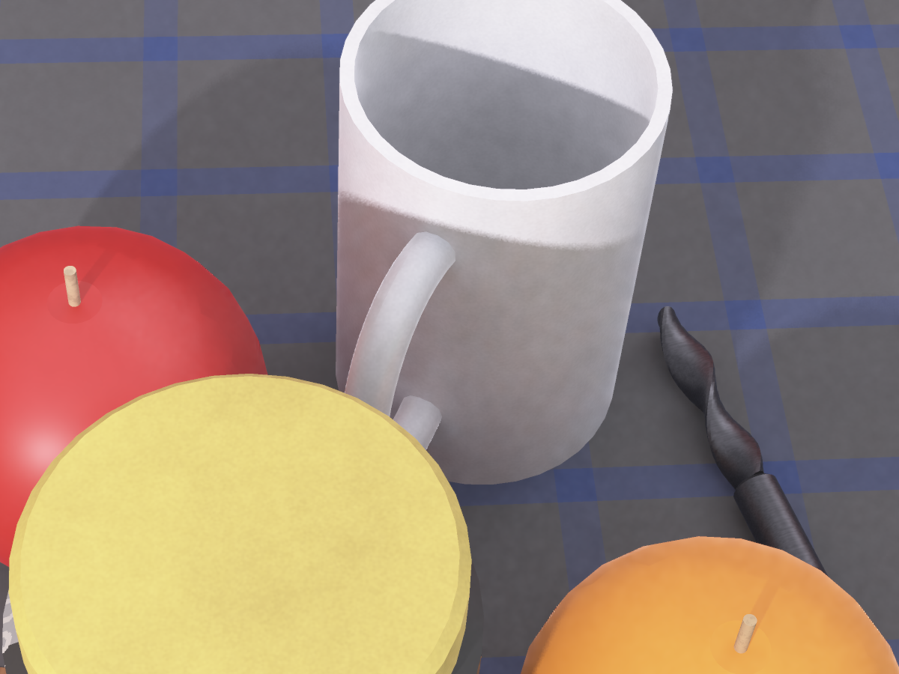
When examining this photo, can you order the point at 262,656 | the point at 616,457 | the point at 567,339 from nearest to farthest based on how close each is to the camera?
the point at 262,656 → the point at 567,339 → the point at 616,457

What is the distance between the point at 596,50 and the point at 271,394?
142 mm

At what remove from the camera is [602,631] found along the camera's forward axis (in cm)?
38.0

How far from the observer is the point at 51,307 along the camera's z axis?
412mm

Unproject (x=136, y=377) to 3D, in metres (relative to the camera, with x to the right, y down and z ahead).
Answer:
(-0.063, 0.008, 0.408)

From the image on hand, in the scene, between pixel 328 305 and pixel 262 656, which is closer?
pixel 262 656

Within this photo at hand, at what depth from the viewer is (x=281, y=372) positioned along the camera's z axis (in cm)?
49.4

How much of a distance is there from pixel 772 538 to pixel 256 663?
18.5 centimetres

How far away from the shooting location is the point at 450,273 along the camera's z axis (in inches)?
16.41

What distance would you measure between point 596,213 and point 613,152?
54 millimetres

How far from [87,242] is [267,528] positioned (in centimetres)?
12.6

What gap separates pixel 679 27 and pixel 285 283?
0.145 metres

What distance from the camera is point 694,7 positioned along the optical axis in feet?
1.901

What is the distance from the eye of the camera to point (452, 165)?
48.4 centimetres

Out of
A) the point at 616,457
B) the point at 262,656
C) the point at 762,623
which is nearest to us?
the point at 262,656

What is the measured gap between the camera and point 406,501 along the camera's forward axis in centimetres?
32.7

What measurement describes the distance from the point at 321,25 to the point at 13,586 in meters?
0.284

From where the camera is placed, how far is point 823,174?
54.3 centimetres

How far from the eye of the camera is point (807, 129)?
55.3 centimetres

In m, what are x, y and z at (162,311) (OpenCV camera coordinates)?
(-0.059, -0.005, 0.416)

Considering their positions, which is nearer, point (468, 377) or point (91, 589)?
point (91, 589)

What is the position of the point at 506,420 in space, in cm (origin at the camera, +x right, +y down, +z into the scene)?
(1.3, 1.9, 45.7)
